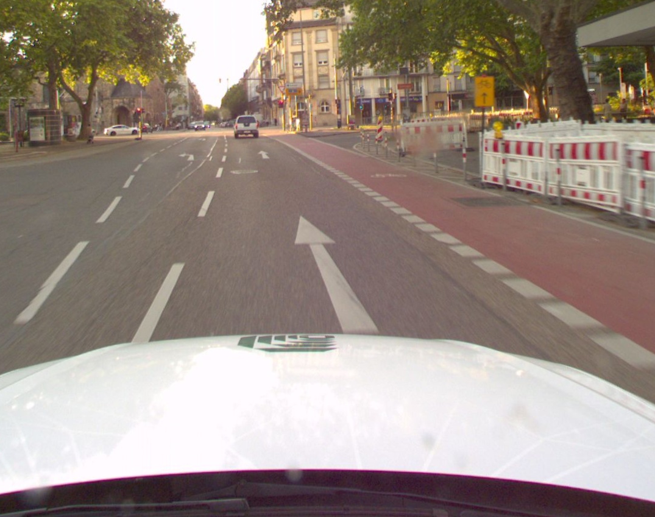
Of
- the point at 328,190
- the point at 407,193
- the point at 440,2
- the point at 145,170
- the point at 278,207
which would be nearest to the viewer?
the point at 278,207

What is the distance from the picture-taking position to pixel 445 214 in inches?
355

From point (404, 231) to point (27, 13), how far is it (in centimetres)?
2860

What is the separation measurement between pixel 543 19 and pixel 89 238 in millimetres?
14544

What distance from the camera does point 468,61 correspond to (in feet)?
141

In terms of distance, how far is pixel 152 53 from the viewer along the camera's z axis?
47.5m

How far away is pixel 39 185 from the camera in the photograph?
13658 mm

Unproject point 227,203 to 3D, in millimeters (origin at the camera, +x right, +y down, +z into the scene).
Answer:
(-1757, -936, 10250)

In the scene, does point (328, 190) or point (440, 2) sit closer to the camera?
point (328, 190)

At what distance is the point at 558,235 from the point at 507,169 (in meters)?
4.71

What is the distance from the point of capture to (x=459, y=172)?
50.3ft

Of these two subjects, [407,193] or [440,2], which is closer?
[407,193]

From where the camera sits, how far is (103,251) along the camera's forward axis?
22.1 ft

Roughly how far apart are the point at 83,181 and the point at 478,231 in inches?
402

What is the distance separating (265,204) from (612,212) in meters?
5.25

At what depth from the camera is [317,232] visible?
7930 millimetres

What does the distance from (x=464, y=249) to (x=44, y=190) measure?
963cm

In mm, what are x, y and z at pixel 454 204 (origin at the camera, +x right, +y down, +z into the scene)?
(2058, -908, 10001)

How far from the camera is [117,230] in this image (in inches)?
317

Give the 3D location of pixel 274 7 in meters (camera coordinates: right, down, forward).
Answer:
(-2.05, -9.45, 21.29)

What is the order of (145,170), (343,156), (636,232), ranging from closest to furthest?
(636,232)
(145,170)
(343,156)

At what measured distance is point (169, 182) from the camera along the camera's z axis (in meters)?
13.4

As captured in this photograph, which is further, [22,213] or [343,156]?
[343,156]
